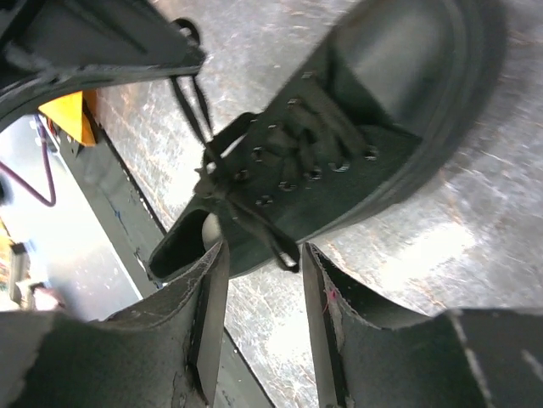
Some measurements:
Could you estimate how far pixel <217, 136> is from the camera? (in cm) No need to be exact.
~19 centimetres
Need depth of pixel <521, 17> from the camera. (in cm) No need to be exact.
~14 centimetres
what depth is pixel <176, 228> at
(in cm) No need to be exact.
~23 centimetres
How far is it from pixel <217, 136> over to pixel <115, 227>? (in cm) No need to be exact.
~30 centimetres
